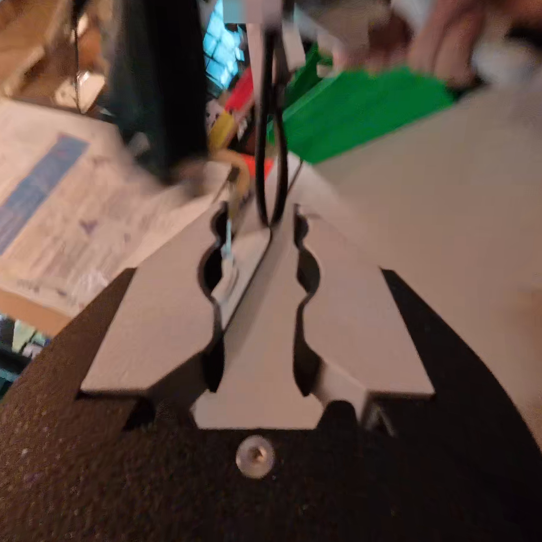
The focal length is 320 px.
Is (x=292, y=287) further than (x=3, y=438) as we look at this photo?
Yes

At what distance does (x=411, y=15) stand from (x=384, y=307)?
0.584 feet

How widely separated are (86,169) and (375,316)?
0.50 meters

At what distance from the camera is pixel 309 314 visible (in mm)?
82

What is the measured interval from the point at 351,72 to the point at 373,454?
34.2 centimetres

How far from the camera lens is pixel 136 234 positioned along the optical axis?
0.42 metres

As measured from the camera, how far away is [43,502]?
0.05 m

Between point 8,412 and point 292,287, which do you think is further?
point 292,287

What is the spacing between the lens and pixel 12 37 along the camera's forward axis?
11.258 feet

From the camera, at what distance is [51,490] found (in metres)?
0.05

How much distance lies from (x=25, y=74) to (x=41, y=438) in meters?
6.46

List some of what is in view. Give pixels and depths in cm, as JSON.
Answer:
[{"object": "grey table", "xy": [453, 229], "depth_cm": 22.8}, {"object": "green bin", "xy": [363, 114], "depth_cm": 35.6}]

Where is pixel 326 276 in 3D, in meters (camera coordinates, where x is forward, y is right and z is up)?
(0.094, 0.016, -0.001)

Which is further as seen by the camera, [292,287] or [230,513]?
[292,287]

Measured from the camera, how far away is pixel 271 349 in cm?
34.1

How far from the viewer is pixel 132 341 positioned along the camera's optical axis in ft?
0.24

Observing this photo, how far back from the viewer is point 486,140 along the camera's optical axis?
0.24 metres

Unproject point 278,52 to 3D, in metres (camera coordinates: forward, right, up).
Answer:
(0.157, 0.004, 0.117)
